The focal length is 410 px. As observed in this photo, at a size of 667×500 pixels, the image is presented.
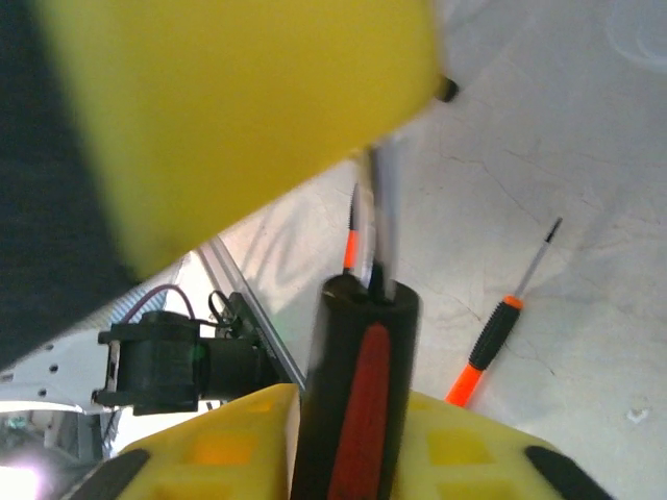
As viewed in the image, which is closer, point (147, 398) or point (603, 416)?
point (603, 416)

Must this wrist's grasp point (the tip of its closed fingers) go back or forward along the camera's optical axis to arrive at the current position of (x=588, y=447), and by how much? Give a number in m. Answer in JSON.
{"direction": "forward", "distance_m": 0.103}

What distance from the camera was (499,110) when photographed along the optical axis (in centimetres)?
26.4

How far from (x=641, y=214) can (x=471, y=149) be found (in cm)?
11.0

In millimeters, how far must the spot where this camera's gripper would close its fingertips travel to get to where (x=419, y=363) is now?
201

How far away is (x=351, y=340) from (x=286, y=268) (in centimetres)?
37.7

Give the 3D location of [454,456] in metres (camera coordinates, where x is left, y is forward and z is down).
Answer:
(-0.021, 0.067, 0.034)

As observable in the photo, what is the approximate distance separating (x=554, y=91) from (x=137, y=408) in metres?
0.373

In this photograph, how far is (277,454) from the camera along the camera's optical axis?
0.067 m

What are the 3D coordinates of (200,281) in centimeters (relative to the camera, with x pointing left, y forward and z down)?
(18.7, 59.9, 4.4)

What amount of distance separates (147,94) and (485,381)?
9.97 inches

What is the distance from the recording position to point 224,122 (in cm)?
3.2

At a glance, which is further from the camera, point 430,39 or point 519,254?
point 519,254

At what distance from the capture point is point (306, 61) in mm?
35

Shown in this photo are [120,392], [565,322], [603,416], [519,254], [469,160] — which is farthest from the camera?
[120,392]

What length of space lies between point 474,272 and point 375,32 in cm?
24.0

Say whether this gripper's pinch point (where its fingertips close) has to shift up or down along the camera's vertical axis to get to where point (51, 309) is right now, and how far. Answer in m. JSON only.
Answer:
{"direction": "up", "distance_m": 0.030}

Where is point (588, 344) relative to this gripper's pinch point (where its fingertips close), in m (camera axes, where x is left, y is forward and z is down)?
(-0.129, 0.111, 0.012)

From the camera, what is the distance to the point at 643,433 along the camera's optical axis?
18.1cm

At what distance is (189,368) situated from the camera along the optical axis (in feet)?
1.155

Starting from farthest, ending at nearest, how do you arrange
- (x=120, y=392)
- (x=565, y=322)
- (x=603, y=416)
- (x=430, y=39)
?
(x=120, y=392)
(x=565, y=322)
(x=603, y=416)
(x=430, y=39)

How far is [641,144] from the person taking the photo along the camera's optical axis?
200 millimetres

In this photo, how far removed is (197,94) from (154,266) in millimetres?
14

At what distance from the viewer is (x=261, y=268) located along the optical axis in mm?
470

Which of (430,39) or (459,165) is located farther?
(459,165)

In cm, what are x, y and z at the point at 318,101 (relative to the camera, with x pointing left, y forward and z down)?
(0.1, 3.6, -1.3)

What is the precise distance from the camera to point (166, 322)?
0.358 meters
